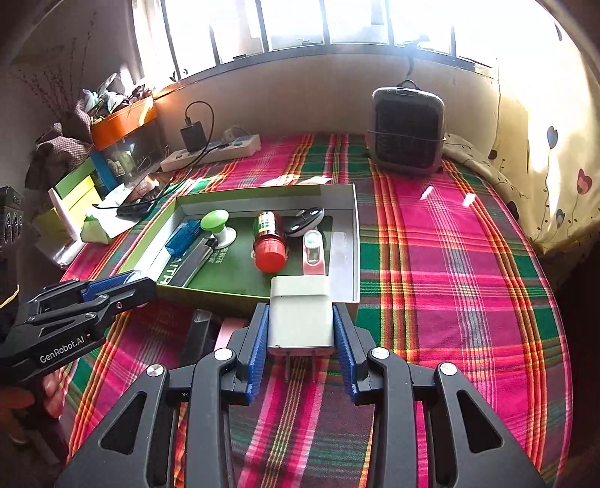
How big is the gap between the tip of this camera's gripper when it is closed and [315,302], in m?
0.020

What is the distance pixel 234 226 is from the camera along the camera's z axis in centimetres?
27.4

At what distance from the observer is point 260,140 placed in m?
0.510

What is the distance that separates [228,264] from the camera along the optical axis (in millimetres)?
231

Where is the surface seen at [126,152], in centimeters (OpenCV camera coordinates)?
(-48.6, -28.0, 47.1)

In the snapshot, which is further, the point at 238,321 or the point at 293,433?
the point at 238,321

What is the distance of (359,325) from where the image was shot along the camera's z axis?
17.0 centimetres

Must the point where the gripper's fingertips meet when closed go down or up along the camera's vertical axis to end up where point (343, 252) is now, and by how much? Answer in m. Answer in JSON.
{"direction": "up", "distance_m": 0.036}

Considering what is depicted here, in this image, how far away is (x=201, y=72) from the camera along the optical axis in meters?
0.432

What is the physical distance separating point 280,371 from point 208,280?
0.387 ft

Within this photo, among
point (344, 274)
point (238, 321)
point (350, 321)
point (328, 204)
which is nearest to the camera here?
point (350, 321)

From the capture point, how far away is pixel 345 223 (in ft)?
0.817

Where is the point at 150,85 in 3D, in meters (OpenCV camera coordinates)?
(-0.437, -0.492, 0.439)

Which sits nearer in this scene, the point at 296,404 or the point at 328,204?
the point at 296,404

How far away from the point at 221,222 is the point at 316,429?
0.682 feet

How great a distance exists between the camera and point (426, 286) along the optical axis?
0.599ft

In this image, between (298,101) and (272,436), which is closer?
(272,436)

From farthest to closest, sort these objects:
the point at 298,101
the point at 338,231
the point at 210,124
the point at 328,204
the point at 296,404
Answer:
the point at 210,124 → the point at 298,101 → the point at 328,204 → the point at 338,231 → the point at 296,404

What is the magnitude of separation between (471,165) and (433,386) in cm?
43.2

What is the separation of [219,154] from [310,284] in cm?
43.5

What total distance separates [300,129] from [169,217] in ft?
1.240

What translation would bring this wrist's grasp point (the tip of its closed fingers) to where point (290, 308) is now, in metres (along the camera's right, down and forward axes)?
(-0.005, -0.008, -0.015)

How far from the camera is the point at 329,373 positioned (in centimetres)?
14.7

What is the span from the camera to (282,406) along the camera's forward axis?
5.26 inches

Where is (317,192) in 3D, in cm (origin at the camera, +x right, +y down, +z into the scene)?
(2.1, -6.7, 25.6)

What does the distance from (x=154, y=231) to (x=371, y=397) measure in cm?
29.0

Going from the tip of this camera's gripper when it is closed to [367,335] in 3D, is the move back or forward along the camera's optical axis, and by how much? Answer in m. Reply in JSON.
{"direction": "back", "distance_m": 0.039}
